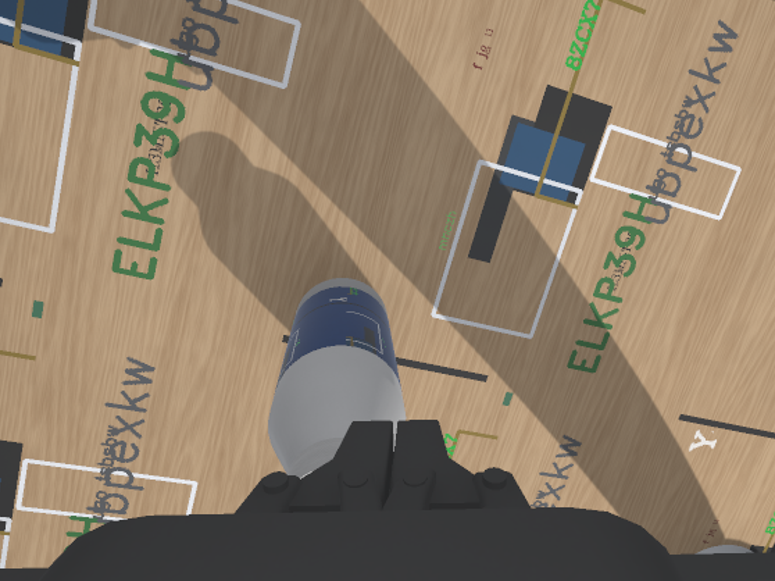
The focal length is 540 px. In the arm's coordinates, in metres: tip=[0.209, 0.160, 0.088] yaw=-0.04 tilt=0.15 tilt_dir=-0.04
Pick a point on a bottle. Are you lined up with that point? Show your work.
Bottle: at (334, 374)
Where the gripper would land: (370, 261)
Error right in the picture ≈ -0.017 m
Error up in the picture ≈ -0.010 m
Picture right, in the arm's axes = (cos(yaw), sin(yaw)) = (cos(-0.04), sin(-0.04)) = (0.999, -0.040)
Picture up, in the arm's axes = (-sin(yaw), cos(yaw)) = (0.040, 0.999)
Move = error right · picture right + error up · picture up = -0.017 · (0.999, -0.040) + (-0.010) · (0.040, 0.999) = (-0.017, -0.009) m
Goal = tip + move = (0.209, 0.160) + (-0.017, -0.009) = (0.192, 0.151) m
Distance to move = √((-0.017)² + (-0.009)²) = 0.019 m
Lined up (within 0.02 m)? 0.019 < 0.02, so yes
